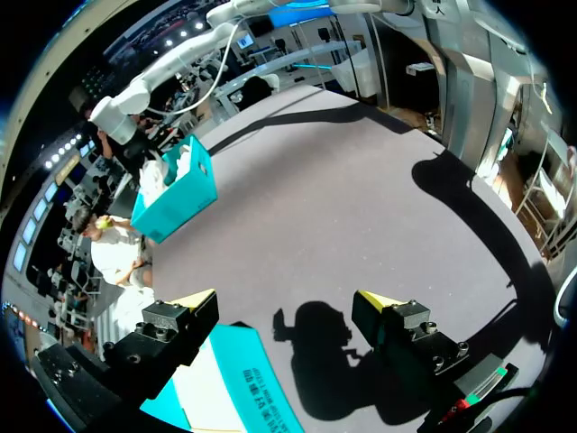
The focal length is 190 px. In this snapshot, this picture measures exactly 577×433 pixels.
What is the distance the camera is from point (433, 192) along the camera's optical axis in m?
0.33

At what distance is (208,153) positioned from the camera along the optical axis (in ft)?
2.57

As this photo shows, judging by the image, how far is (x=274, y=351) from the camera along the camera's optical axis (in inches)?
11.31

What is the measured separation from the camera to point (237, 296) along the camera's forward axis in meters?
0.38

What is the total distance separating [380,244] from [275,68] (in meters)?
2.17

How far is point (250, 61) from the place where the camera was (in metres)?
2.67

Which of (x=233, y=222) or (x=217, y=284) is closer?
(x=217, y=284)

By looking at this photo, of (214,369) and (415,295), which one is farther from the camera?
(415,295)

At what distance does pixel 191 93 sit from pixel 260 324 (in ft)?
20.13

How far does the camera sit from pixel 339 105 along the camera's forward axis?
64.2 cm

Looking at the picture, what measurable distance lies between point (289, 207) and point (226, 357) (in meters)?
0.34

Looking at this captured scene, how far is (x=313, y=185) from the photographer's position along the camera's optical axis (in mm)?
462

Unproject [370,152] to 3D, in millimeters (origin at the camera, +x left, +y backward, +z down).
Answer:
(-225, -451, -181)

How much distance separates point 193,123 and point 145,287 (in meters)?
2.28

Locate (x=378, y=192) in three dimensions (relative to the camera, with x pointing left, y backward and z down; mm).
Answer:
(-202, -384, -62)

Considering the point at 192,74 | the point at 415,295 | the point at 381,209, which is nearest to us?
the point at 415,295

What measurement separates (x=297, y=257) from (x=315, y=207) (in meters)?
0.12

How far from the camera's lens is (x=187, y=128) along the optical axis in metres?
2.23

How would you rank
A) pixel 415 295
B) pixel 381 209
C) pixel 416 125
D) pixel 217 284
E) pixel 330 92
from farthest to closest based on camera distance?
pixel 416 125, pixel 330 92, pixel 217 284, pixel 381 209, pixel 415 295

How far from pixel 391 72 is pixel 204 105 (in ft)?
11.84

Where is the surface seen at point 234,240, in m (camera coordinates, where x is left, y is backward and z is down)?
(0.128, -0.461, 0.049)

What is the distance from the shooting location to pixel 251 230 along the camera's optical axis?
0.46m

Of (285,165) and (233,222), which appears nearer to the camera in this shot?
(233,222)
